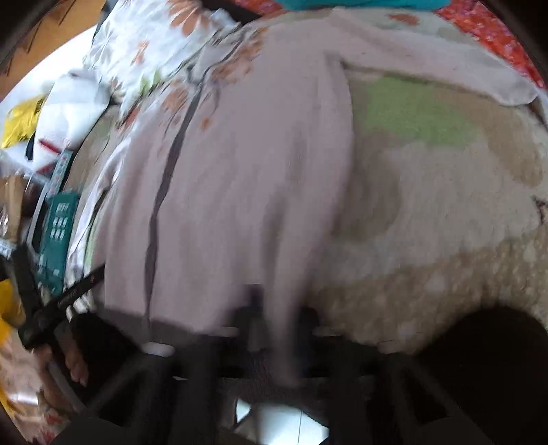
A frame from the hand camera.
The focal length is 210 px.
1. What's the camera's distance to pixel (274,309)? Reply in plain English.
Relative to the camera, pixel (274,309) sits at a depth of 4.3 inches.
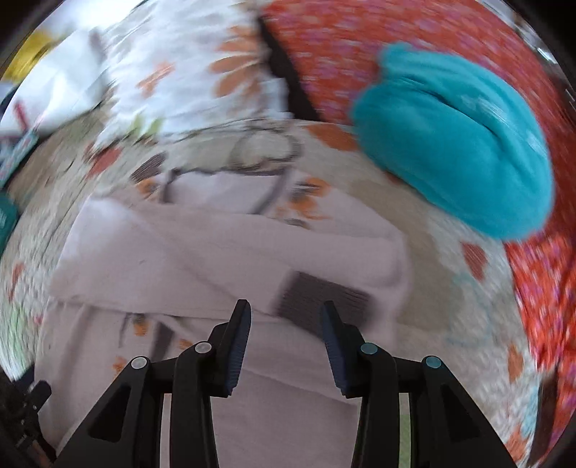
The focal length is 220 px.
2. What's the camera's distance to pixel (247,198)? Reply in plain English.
Relative to the camera, pixel (247,198) sits at a depth of 9.7 inches.
